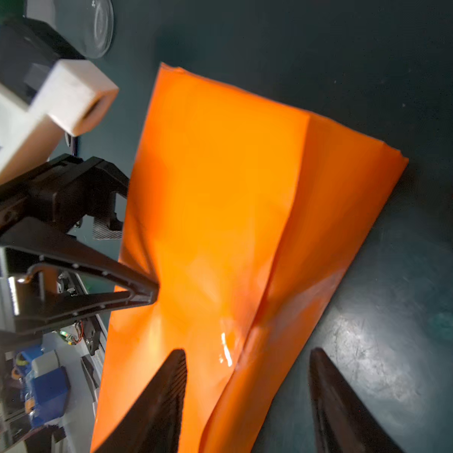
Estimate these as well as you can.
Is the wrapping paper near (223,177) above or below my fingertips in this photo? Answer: The wrapping paper near (223,177) appears above the fingertips in the photo.
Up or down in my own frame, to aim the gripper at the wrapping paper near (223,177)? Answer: Move the gripper up.
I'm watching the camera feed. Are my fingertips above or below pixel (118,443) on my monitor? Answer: The fingertips appear above pixel (118,443) in the photo.
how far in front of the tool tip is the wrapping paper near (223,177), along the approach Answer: Estimated 4.2 cm.
